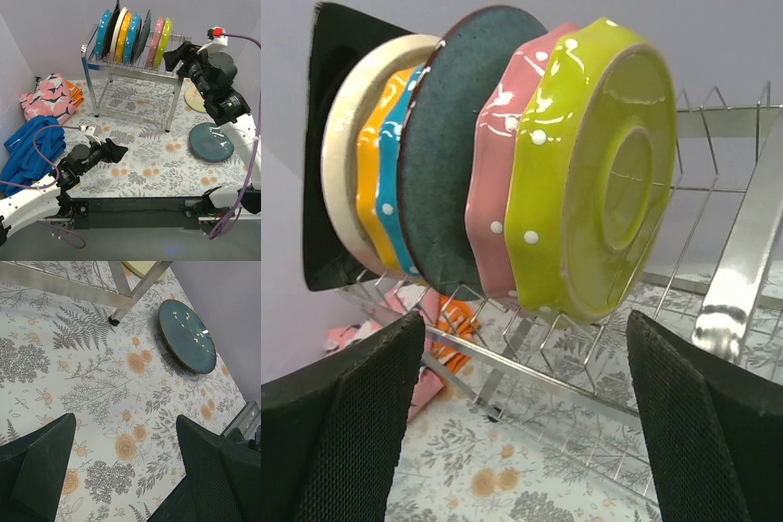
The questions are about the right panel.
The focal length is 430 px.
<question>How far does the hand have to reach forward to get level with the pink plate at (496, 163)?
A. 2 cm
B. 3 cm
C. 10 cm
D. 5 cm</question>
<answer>C</answer>
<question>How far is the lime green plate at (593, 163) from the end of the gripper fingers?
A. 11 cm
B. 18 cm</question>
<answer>A</answer>
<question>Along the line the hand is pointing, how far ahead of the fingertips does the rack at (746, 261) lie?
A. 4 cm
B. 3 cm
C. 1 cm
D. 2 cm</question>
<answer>A</answer>
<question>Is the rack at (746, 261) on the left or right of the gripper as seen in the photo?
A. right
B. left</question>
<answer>A</answer>
